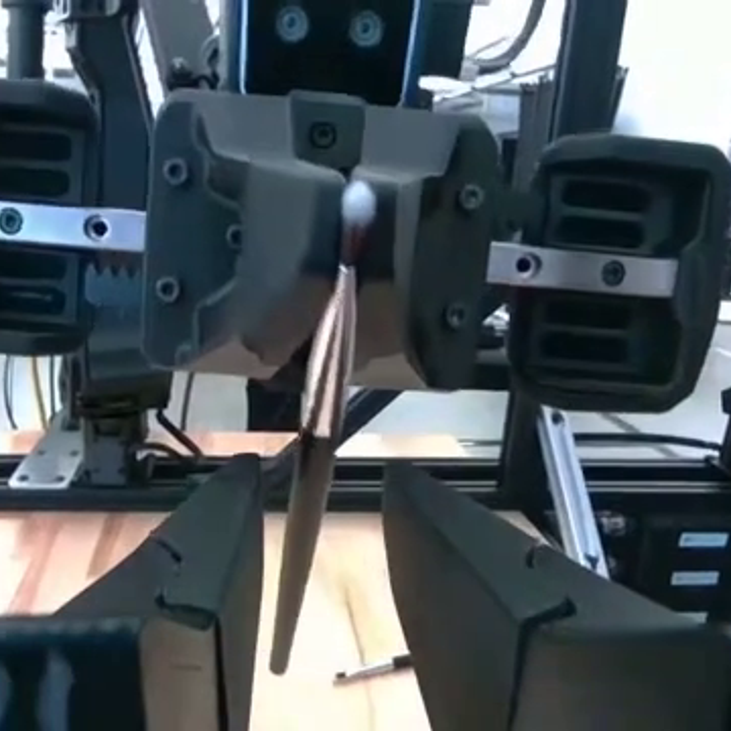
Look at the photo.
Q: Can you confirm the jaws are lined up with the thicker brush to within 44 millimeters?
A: Yes
